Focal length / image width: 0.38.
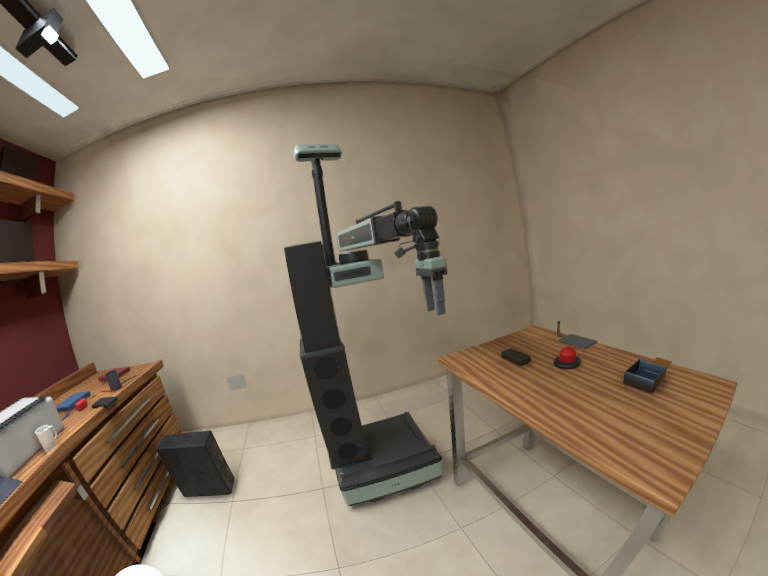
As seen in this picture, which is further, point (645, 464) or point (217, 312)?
point (217, 312)

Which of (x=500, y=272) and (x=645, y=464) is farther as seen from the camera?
(x=500, y=272)

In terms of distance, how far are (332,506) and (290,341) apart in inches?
54.24

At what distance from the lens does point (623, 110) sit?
1380 mm

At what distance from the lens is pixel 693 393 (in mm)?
463

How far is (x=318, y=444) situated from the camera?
189.9cm

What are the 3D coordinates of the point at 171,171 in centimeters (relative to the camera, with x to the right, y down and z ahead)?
(-181.6, -99.5, 187.8)

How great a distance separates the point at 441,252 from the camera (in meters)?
2.620

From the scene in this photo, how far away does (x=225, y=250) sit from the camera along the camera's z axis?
6.878 feet

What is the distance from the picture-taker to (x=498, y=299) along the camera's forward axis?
2852 millimetres

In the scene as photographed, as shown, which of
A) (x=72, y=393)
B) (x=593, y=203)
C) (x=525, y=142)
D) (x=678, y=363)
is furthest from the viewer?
(x=525, y=142)

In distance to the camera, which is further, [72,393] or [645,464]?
[72,393]

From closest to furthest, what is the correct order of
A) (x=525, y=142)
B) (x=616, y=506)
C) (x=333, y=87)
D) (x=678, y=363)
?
1. (x=616, y=506)
2. (x=678, y=363)
3. (x=333, y=87)
4. (x=525, y=142)

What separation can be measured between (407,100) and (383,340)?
228.9 cm

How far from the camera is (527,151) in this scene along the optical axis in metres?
2.548

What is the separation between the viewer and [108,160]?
1642 millimetres

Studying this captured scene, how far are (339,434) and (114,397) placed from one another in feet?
4.298

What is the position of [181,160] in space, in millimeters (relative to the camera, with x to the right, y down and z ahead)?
(-1731, -1090, 1894)

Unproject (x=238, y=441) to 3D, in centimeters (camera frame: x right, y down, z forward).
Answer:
(-119.9, 126.5, 195.5)

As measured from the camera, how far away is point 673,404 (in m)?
0.476

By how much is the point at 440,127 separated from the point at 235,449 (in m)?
3.399

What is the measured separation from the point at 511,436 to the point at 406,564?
0.882m

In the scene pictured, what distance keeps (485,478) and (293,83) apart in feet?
10.354
